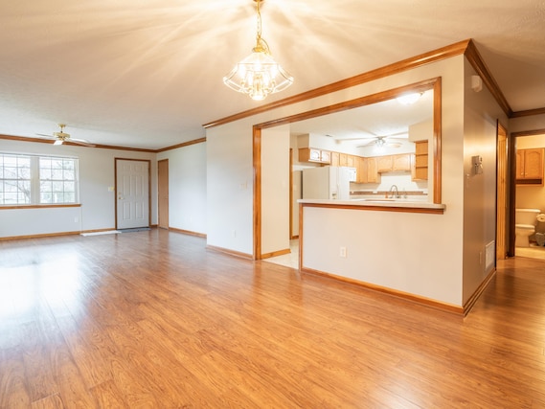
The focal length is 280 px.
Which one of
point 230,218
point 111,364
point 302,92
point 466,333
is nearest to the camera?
point 111,364

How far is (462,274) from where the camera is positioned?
8.69 ft

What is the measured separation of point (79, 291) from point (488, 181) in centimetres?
511

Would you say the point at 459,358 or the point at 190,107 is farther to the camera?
the point at 190,107

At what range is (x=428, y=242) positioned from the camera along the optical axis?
283cm

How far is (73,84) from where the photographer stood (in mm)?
3357

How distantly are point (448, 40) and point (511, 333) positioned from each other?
2.50 meters

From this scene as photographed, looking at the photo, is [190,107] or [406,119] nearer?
[190,107]

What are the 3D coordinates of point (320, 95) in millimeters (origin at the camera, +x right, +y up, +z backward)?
(618, 1425, -3687)

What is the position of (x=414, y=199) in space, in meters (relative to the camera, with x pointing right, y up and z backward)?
(3.58, 0.12, -7.27)

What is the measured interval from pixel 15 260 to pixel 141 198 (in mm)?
4234

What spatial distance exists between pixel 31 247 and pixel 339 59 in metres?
6.70

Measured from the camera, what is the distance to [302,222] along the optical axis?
405 cm

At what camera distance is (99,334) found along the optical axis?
219 centimetres

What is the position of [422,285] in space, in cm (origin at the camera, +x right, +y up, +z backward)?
(150, -81, -288)

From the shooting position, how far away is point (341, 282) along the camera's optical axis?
354 cm

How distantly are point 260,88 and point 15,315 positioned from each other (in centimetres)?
301

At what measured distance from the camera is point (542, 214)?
20.0 feet

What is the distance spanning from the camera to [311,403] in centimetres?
151

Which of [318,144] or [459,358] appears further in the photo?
[318,144]

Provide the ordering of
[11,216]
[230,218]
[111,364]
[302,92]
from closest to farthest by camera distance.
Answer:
[111,364]
[302,92]
[230,218]
[11,216]

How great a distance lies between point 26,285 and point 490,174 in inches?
238

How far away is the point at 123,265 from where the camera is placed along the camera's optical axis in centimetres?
426
